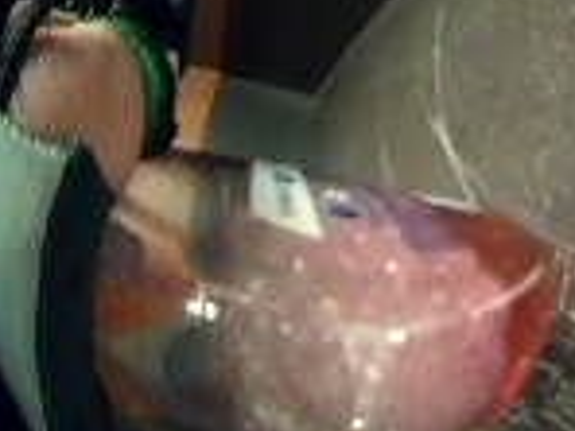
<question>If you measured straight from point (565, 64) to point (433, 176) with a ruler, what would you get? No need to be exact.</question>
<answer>123 millimetres</answer>
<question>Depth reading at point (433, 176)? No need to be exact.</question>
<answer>197 millimetres</answer>
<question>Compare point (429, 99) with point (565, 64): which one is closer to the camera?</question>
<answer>point (565, 64)</answer>
